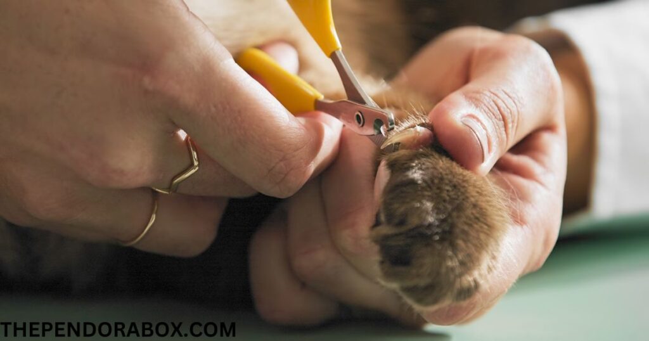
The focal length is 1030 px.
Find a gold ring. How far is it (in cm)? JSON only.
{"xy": [184, 172], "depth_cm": 28.1}
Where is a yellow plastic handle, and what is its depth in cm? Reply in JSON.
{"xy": [279, 81], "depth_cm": 29.3}
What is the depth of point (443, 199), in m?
0.25
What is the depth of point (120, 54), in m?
0.26
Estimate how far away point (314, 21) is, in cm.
28.2
